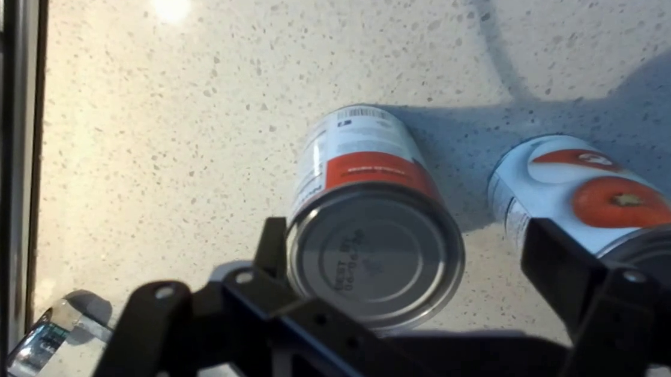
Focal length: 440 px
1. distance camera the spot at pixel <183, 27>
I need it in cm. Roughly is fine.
24 cm
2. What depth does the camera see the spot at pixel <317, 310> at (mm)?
94 mm
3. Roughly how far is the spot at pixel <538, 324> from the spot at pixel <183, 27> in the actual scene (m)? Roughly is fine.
0.32 m
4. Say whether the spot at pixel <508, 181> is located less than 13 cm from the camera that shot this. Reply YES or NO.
NO
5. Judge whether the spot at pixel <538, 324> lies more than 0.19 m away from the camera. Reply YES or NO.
YES
